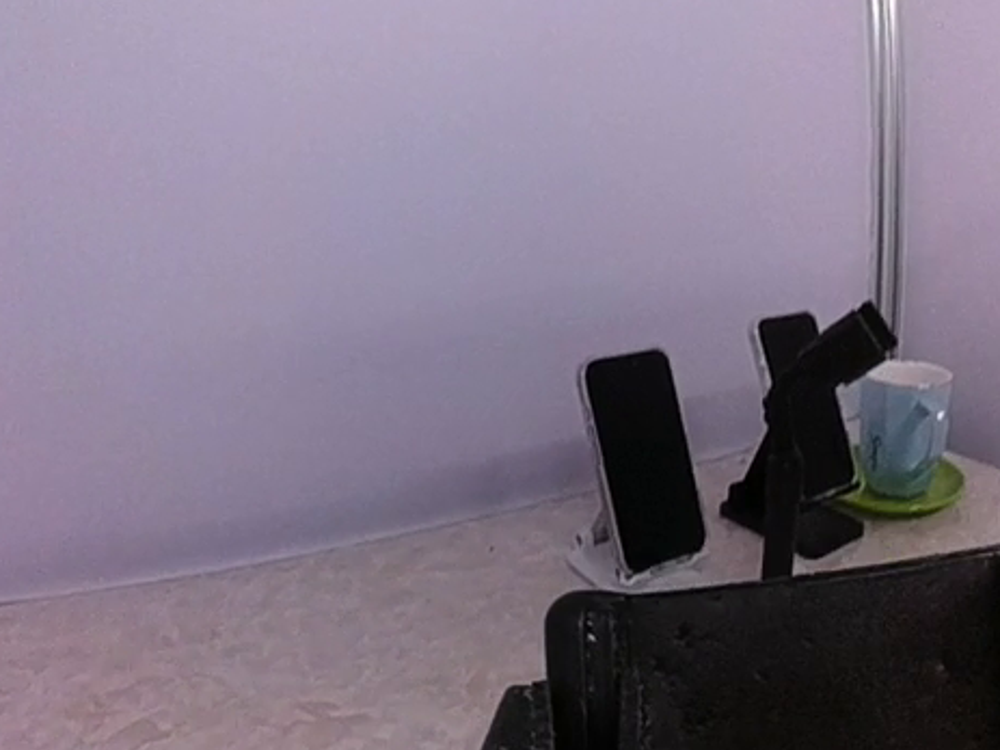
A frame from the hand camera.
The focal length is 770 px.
real length of the phone near column 627, row 390 in millimeters? No need to be exact. Answer: 146 mm end to end.
